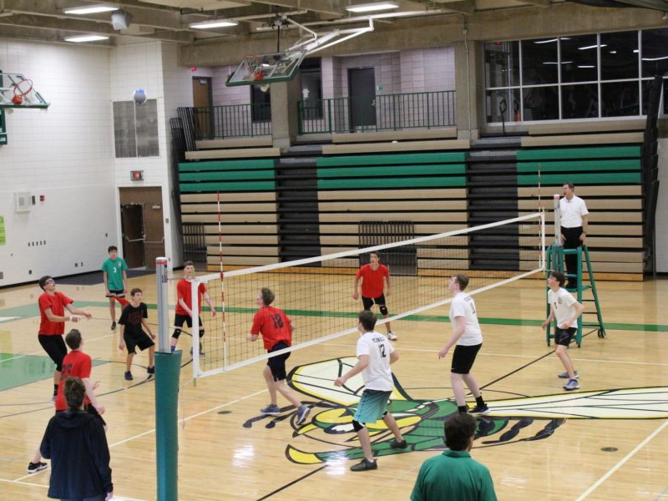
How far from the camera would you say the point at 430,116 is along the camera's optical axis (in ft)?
84.4

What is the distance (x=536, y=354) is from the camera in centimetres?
1395

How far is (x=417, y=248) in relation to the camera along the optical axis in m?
23.1

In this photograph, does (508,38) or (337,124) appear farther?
(337,124)

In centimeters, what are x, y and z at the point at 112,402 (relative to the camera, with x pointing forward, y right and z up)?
(1216, -300, -206)

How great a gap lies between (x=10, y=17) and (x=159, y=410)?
17228 millimetres

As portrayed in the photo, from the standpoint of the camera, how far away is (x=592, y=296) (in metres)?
19.3

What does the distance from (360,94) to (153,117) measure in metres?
6.35

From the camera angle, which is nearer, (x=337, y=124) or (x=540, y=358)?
(x=540, y=358)

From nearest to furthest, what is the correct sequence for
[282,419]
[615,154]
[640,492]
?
[640,492] → [282,419] → [615,154]

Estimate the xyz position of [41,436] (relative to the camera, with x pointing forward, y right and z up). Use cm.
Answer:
(1082, -353, -224)

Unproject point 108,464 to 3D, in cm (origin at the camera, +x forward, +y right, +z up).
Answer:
(663, -167, -158)

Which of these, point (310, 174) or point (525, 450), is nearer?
point (525, 450)

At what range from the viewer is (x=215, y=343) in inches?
626

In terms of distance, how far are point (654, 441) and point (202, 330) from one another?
7159 mm

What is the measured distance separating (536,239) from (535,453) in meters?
13.2

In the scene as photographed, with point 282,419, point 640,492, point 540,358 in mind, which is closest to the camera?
point 640,492

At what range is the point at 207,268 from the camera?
87.1ft

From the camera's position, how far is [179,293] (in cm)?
1384

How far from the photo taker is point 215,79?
29337mm

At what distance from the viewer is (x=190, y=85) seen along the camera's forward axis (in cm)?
2736

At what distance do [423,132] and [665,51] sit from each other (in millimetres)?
6119

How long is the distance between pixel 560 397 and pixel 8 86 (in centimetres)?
1287
